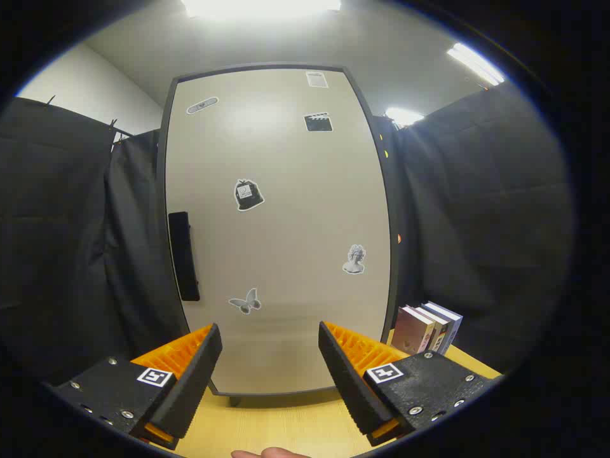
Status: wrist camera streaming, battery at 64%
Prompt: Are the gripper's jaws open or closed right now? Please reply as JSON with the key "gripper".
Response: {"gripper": "open"}

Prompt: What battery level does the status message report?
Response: The battery is at 64%.

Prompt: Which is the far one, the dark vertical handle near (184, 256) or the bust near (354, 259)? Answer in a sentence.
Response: When the dark vertical handle near (184, 256) and the bust near (354, 259) are compared by camera distance, the farther is the bust.

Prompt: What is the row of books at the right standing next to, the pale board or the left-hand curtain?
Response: The pale board

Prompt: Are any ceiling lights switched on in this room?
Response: Yes, they're lit

